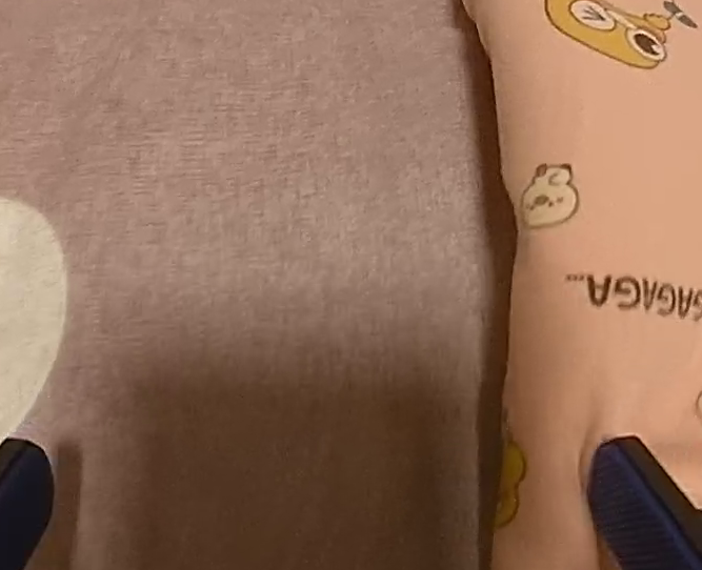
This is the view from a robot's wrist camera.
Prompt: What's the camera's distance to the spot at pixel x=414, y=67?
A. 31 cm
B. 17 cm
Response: B

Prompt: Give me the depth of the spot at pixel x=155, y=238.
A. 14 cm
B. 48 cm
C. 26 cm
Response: A

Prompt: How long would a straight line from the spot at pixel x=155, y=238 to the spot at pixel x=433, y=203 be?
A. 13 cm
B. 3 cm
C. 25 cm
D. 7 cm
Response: D

